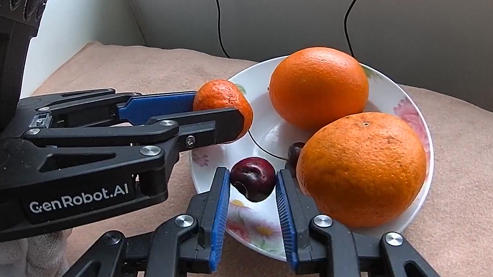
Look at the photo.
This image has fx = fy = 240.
1. Does a leftward nudge carry the flowered plate at pixel [413, 119] toward the centre or away from the centre of the image?
Toward the centre
2. Scanning sideways across the image, starting from which edge, left or right, would the flowered plate at pixel [413, 119] turn up sooner?
Right
